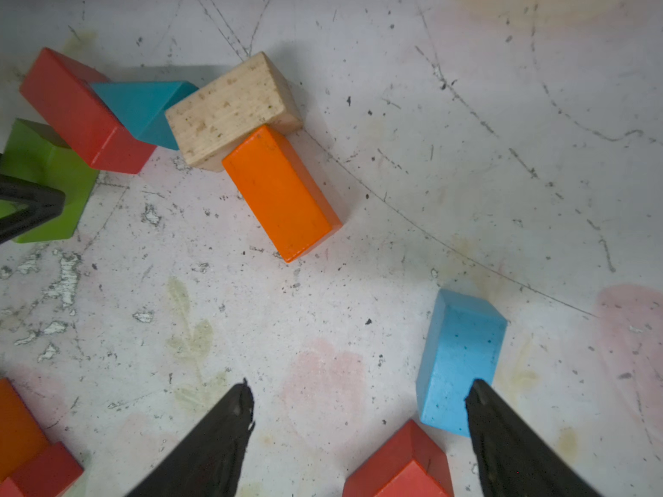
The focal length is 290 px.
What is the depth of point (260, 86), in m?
0.14
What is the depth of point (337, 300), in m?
0.17
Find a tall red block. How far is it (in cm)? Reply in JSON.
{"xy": [55, 87], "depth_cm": 15.5}
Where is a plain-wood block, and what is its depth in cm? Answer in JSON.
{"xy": [246, 100], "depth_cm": 14.2}
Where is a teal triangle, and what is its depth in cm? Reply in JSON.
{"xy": [138, 102], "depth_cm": 14.9}
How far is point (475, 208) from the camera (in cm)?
15.9
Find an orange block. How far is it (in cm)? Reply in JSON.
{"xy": [295, 214], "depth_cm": 14.2}
